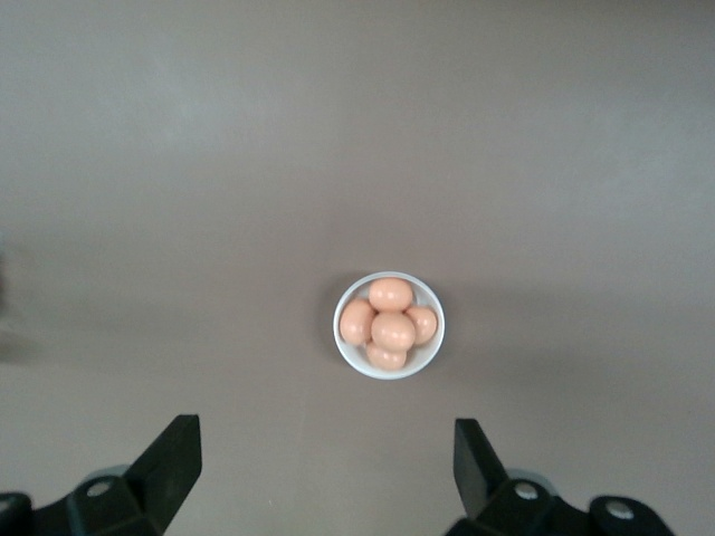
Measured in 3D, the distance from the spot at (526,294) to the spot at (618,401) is 7 inches.
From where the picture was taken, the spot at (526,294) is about 20 inches away.
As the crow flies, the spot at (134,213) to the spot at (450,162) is 14 inches.
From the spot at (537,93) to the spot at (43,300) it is 24 inches.
